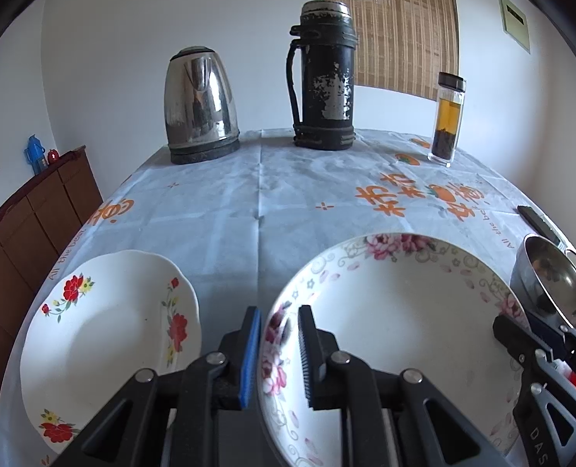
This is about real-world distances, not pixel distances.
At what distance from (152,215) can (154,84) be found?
1.689m

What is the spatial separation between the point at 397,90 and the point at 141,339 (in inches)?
80.16

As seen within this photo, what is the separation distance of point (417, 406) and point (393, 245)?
0.417ft

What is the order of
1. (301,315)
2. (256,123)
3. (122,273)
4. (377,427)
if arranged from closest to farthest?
1. (377,427)
2. (301,315)
3. (122,273)
4. (256,123)

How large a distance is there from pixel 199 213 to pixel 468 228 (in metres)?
0.346

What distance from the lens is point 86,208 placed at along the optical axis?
1.562 m

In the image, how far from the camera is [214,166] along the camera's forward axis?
0.402 m

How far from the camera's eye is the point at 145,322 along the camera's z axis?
0.480 feet

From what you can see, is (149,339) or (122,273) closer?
(149,339)

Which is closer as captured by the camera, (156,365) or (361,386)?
(361,386)

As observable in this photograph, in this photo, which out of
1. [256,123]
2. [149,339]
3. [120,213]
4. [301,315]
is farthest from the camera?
[256,123]

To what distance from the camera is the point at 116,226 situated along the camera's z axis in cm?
26.2

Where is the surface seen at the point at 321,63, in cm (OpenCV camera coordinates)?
(6.4, -31.9, 35.5)

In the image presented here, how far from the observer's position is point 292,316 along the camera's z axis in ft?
0.419

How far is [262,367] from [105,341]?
137 mm

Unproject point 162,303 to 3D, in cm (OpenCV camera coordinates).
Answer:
(-9.2, 5.0, 15.0)

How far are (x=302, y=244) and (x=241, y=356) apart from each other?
153 mm

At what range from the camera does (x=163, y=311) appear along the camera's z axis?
0.481 feet

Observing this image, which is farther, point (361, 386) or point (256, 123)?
point (256, 123)

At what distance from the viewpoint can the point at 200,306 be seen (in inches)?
6.53

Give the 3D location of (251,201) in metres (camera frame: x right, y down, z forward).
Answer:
(-0.045, -0.040, 0.290)

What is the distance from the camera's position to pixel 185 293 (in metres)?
0.142

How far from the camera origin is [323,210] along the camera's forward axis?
270 mm
